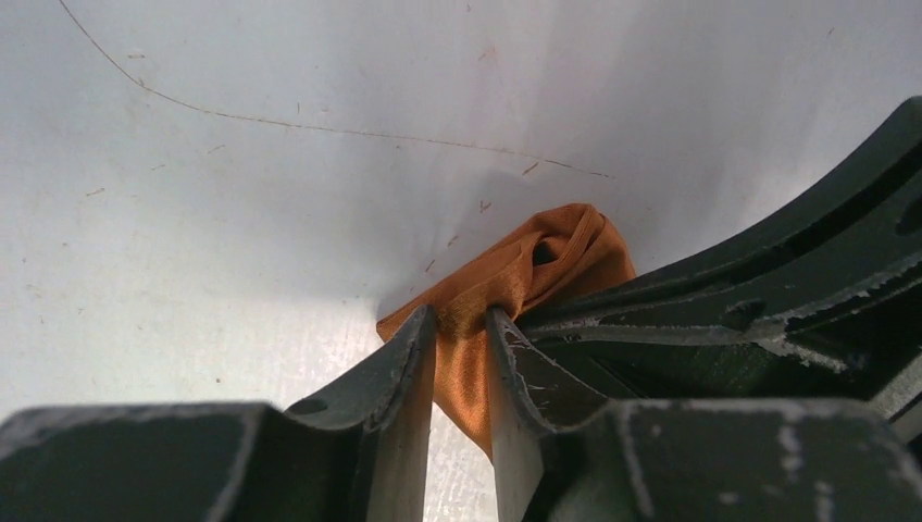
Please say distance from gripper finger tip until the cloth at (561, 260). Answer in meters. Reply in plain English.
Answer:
Straight-line range from the fingertips to the cloth at (561, 260): 0.038 m.
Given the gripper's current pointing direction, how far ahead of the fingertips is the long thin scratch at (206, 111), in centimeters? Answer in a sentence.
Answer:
The remaining forward travel before the fingers are even with the long thin scratch at (206, 111) is 3.4 cm.
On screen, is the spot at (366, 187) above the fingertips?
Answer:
Yes.
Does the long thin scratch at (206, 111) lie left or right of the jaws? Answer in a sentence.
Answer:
In this image, the long thin scratch at (206, 111) sits on the gripper's left.
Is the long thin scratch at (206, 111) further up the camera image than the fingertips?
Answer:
Yes.
